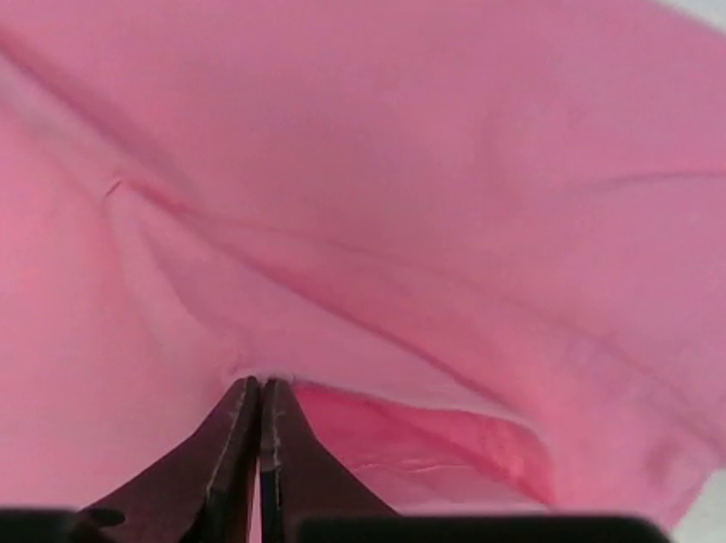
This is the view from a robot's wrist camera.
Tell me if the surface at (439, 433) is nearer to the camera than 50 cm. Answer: Yes
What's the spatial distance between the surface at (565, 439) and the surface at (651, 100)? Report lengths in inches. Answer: 4.2 in
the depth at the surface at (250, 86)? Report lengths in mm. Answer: 210 mm
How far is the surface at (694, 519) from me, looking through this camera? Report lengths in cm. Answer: 22.9 cm
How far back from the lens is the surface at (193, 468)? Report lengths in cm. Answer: 9.0 cm
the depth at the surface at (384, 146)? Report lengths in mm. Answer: 212 mm
